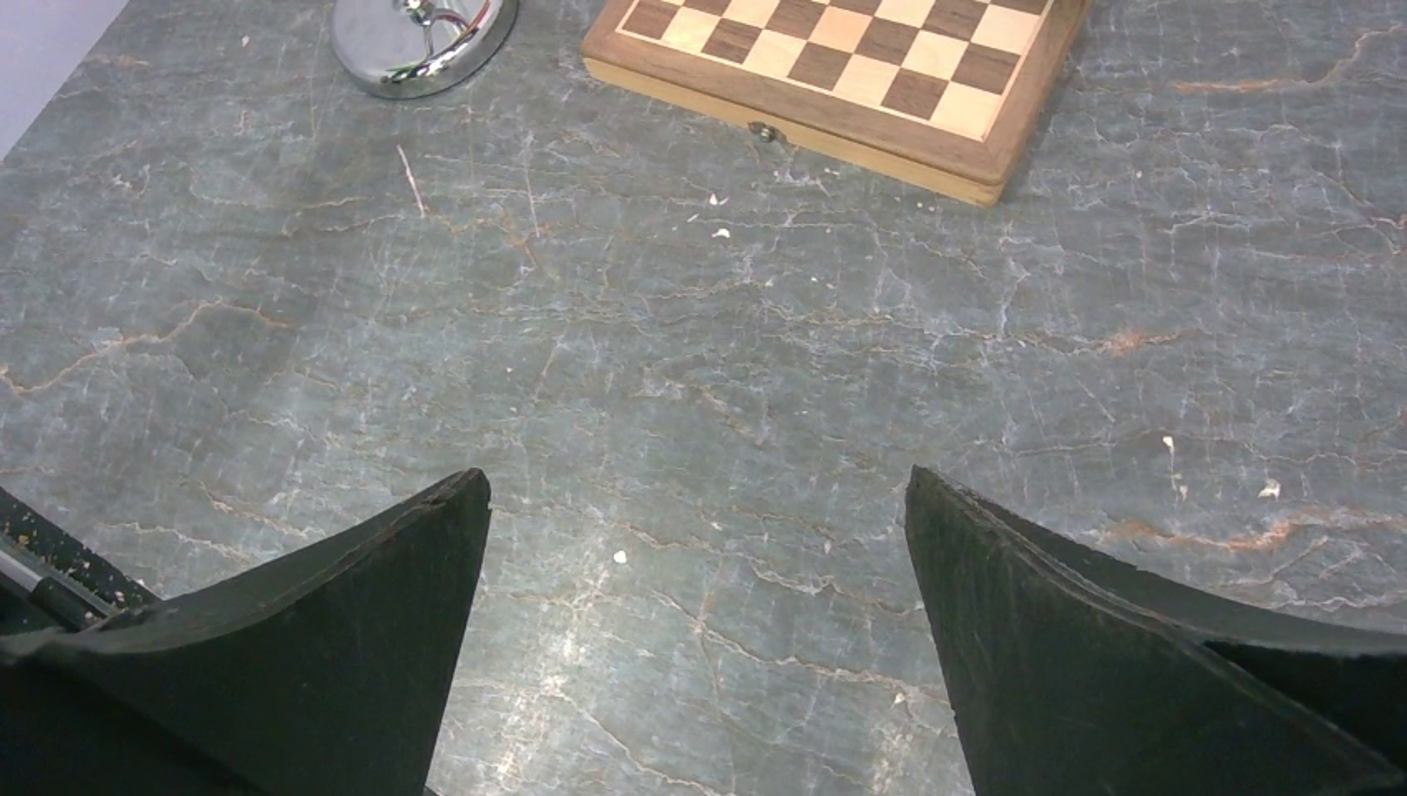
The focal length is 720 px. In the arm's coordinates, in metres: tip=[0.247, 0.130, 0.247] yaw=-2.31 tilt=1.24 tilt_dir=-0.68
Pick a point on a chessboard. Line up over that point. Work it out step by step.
Chessboard: pixel (896, 83)
Where the gripper would land: (784, 590)
Offset right in the picture ~ 0.081 m
Offset up in the picture ~ 0.286 m
Picture right, in the arm's axes = (cos(yaw), sin(yaw)) = (cos(-2.31), sin(-2.31)) = (-0.674, -0.739)
Picture up, in the arm's axes = (-sin(yaw), cos(yaw)) = (0.739, -0.674)
Move = offset right * picture right + offset up * picture up = 0.081 * (-0.674, -0.739) + 0.286 * (0.739, -0.674) = (0.157, -0.253) m
Goal = tip + move = (0.247, 0.130) + (0.157, -0.253) = (0.404, -0.123) m
Distance to move = sqrt(0.157**2 + (-0.253)**2) = 0.298 m
Already lined up (within 0.02 m)? 0.298 >= 0.02, so no
